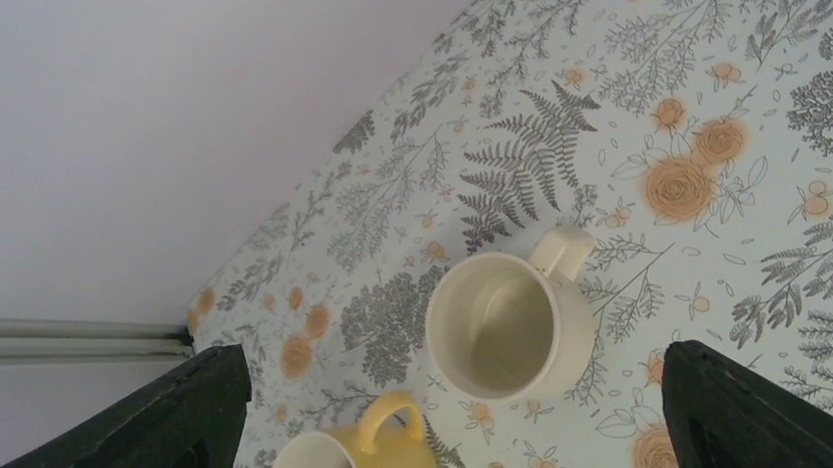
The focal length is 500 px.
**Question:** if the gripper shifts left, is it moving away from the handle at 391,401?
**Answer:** no

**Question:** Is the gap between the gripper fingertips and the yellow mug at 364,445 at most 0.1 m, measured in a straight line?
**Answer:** no

